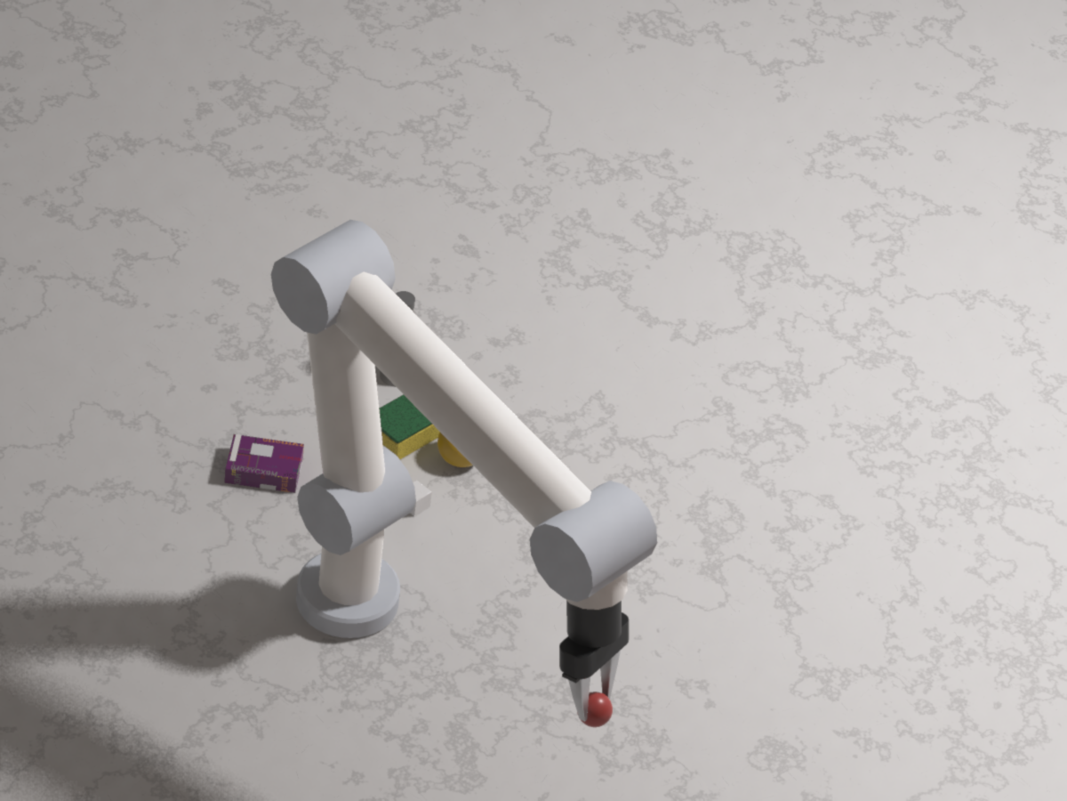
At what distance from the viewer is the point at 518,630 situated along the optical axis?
13.946ft

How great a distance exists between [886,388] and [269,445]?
889 mm

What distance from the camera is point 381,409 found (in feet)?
14.65

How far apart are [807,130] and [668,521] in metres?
0.90

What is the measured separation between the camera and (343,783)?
4.04 m

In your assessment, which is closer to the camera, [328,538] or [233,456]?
[328,538]

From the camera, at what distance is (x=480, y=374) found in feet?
15.08

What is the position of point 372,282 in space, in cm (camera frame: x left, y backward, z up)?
(19.1, -390.5, 13.9)

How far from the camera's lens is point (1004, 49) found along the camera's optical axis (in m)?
5.28

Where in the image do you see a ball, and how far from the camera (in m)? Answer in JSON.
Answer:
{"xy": [597, 709], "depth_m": 3.937}

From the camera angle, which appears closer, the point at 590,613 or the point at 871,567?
the point at 590,613

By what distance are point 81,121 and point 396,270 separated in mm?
554

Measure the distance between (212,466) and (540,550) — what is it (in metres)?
0.75

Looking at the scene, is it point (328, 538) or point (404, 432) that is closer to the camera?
point (328, 538)

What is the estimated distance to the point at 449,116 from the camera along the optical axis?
16.435 ft

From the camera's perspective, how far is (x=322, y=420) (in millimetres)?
4032

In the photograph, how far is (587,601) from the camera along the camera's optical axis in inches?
150.27

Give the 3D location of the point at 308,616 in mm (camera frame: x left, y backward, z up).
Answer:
(287, -4210, -275)
